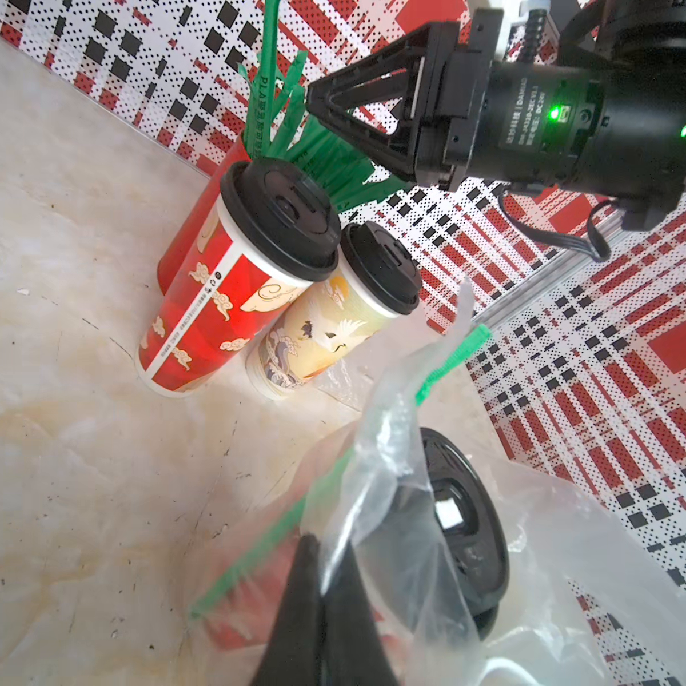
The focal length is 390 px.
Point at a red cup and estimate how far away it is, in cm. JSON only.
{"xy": [263, 248], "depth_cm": 21.5}
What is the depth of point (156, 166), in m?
0.489
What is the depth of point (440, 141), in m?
0.203
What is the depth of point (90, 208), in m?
0.376
